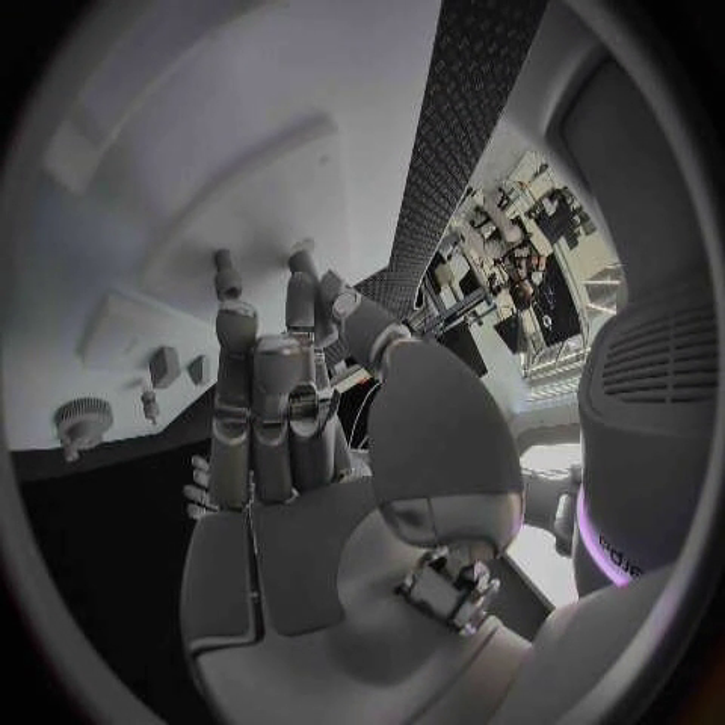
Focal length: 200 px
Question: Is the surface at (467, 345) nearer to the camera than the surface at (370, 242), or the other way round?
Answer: surface at (370, 242)

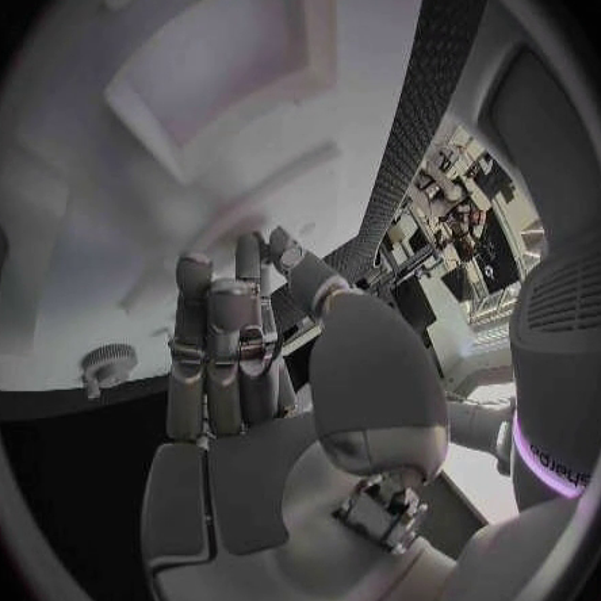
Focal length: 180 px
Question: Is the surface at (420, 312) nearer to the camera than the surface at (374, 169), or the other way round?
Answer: surface at (374, 169)

